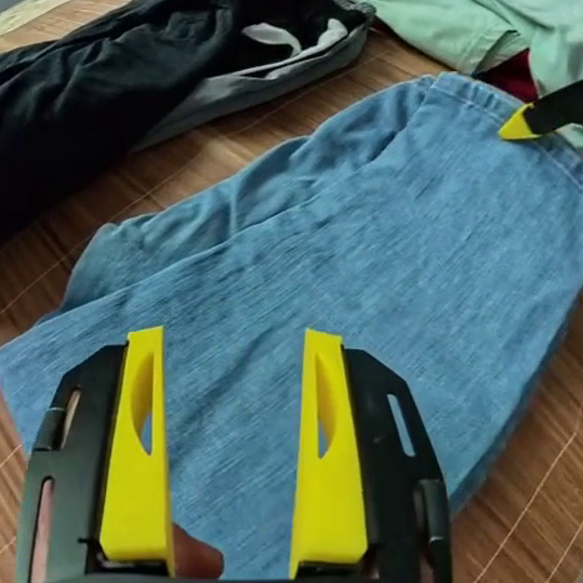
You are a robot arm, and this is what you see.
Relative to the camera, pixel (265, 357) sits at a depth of 27.6 centimetres.
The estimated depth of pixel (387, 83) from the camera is 53.0 centimetres.
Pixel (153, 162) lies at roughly 41.2 centimetres from the camera.
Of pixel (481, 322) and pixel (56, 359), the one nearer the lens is pixel (56, 359).
